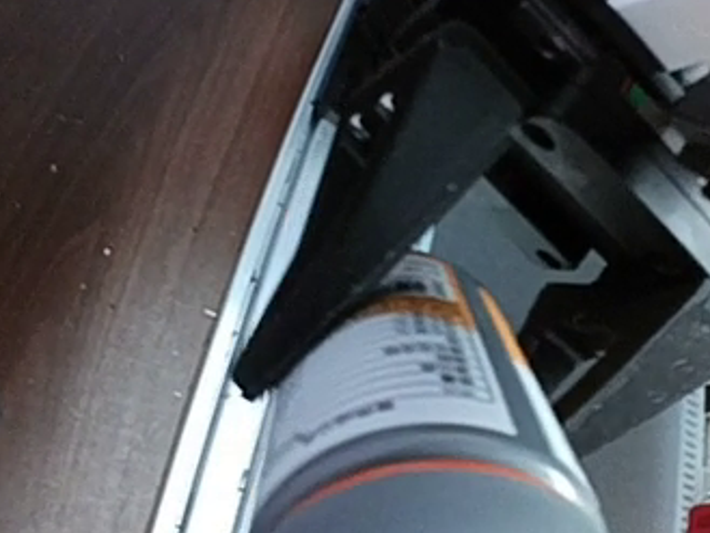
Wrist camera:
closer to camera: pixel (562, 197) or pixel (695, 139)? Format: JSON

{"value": "pixel (695, 139)"}

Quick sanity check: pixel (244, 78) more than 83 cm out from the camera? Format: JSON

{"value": false}

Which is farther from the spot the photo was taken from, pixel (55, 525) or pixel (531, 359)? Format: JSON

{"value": "pixel (55, 525)"}

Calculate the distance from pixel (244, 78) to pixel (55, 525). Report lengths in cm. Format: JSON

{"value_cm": 29.9}

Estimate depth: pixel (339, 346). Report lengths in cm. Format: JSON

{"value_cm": 12.1}

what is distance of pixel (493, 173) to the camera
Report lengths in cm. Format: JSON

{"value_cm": 17.4}

